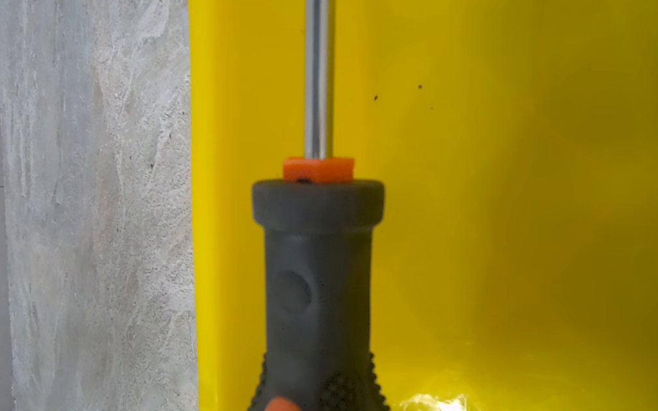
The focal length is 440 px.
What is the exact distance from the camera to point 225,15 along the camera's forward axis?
11.5 cm

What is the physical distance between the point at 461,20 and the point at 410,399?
0.121 m

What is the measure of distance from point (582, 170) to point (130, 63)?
27.9 cm

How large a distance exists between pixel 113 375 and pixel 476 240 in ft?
0.976

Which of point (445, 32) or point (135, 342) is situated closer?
point (445, 32)

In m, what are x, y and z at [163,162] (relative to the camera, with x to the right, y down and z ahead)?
(-0.102, -0.024, 0.269)

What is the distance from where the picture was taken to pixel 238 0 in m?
0.117

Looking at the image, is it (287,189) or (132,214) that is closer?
(287,189)

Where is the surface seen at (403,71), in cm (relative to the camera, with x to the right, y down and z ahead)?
(2.5, -4.2, 14.7)

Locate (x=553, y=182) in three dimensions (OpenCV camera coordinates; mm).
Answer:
(62, -6, 121)

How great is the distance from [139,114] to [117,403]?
197 mm

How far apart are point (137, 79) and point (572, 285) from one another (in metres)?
0.273

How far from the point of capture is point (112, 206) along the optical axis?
0.316m

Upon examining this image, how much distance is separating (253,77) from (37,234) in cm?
41.0

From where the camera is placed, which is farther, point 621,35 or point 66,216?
point 66,216

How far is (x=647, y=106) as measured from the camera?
0.108 metres

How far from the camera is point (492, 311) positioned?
133 mm

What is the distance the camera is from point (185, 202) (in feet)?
0.837

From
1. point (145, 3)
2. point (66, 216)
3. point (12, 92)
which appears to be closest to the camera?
point (145, 3)

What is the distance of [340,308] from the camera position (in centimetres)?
7.1

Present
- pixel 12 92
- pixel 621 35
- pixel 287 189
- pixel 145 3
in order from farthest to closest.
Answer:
1. pixel 12 92
2. pixel 145 3
3. pixel 621 35
4. pixel 287 189

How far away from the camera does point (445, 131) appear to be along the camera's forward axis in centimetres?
13.9

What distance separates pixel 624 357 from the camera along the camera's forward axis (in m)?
0.113
